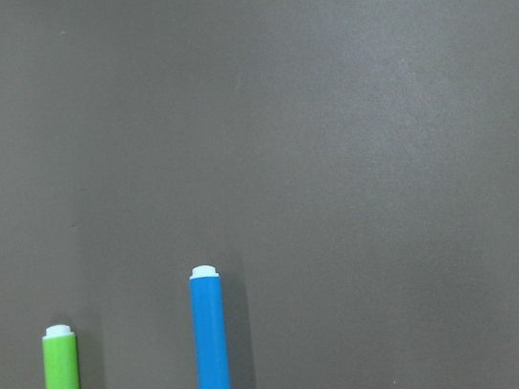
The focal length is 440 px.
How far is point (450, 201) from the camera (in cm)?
23.1
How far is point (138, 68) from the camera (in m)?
0.274
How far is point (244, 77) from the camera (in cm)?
26.3
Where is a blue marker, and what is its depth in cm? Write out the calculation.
Position in the image: (205, 293)
Opposite edges: (197, 354), (226, 351)
Size in the image = sqrt((226 - 197)**2 + (354 - 351)**2) = 29 px
Actual size ~ 1.4 cm
Depth = focal length * actual size / size in the image = 440 * 1.4 / 29 = 21.2 cm
